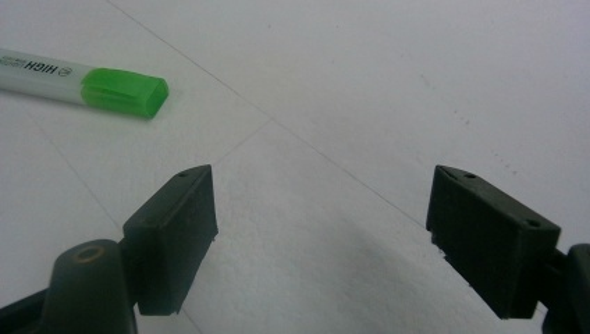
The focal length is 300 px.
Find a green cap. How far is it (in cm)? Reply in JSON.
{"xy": [125, 92], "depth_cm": 16.1}
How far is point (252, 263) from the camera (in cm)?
12.6
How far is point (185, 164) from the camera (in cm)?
15.2
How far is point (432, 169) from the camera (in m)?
0.150
